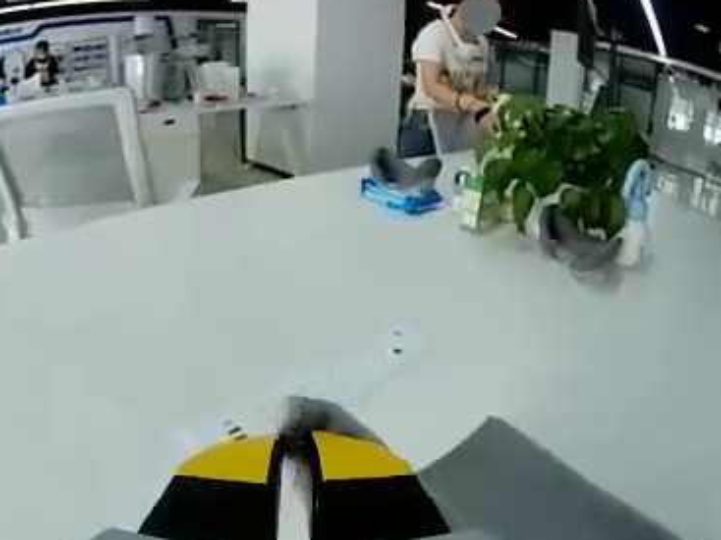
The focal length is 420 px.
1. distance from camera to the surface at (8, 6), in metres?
3.45 m.
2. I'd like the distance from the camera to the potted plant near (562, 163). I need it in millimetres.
677 mm.
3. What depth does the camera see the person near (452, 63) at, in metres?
1.47 m.
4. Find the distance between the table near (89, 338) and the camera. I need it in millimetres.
401 mm.
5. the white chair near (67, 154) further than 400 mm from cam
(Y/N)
Y.
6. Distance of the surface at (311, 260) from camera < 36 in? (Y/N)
Y.
